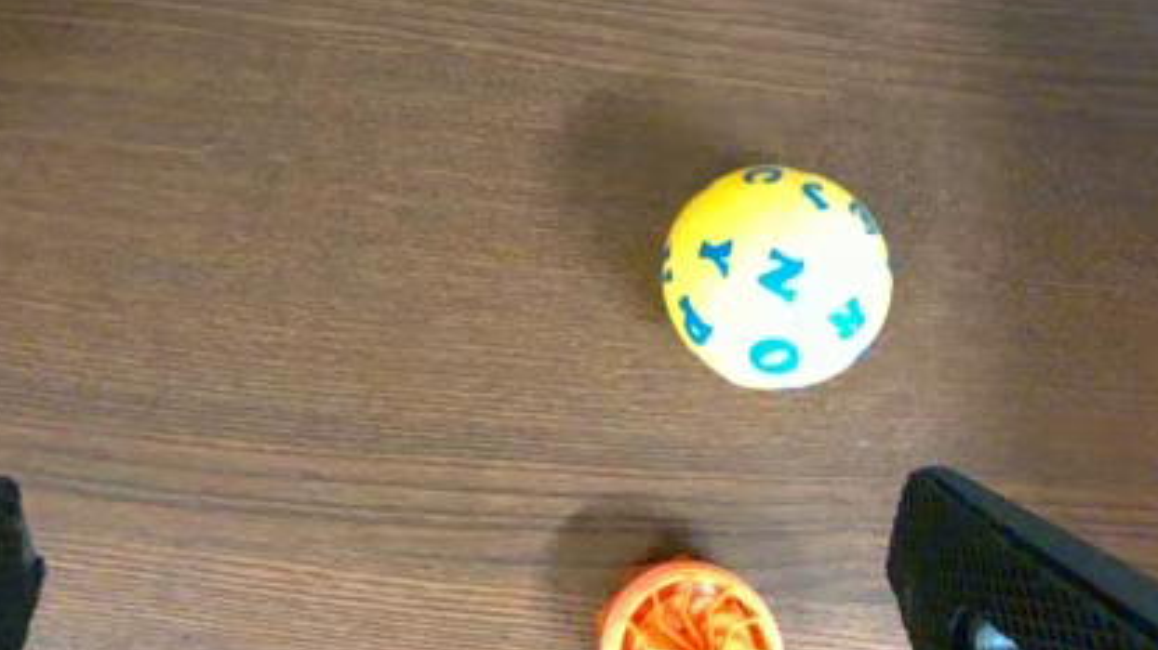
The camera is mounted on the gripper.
<question>To get to the small orange toy, what vertical direction in the photo does the yellow ball need to move in?</question>
<answer>down</answer>
<question>Is the yellow ball narrow enough for a 8 cm grip?</question>
<answer>yes</answer>
